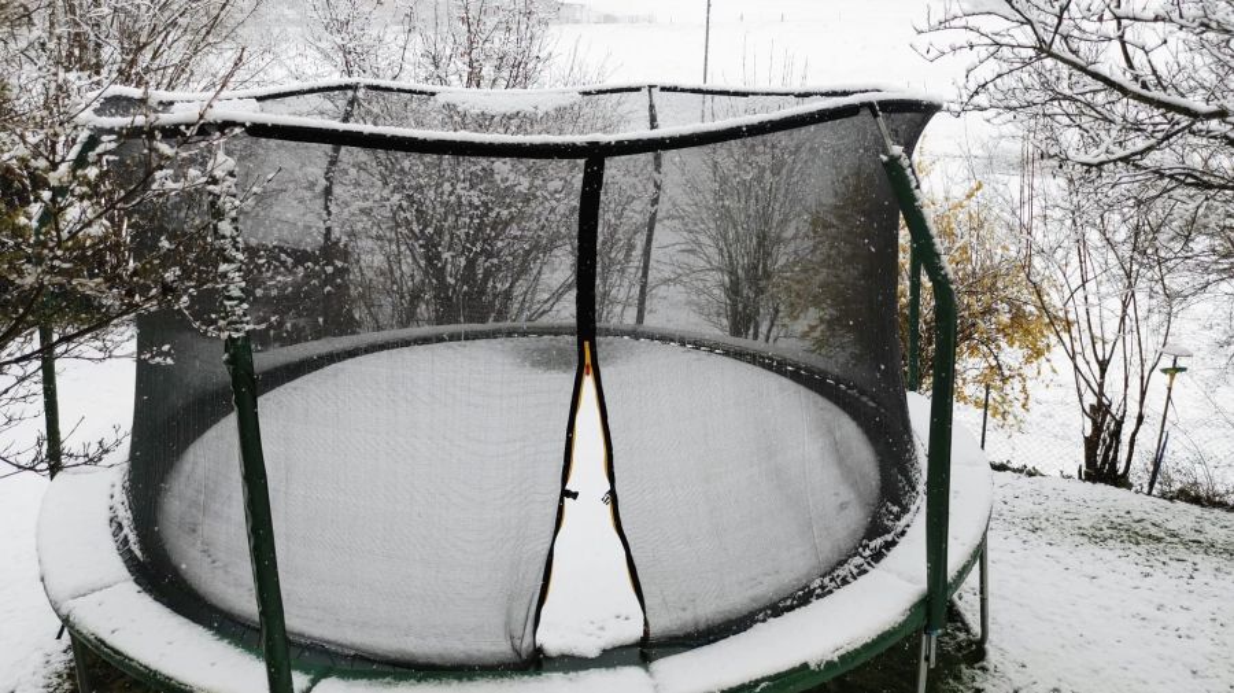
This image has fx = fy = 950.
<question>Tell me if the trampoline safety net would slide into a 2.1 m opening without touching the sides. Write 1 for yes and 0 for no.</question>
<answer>0</answer>
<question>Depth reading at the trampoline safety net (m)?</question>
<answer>~4.06 m</answer>
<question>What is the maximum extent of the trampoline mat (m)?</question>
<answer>~3.08 m</answer>
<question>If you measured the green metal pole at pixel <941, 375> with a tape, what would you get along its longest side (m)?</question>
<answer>~2.41 m</answer>
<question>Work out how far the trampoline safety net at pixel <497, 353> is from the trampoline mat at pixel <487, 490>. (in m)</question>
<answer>~0.58 m</answer>
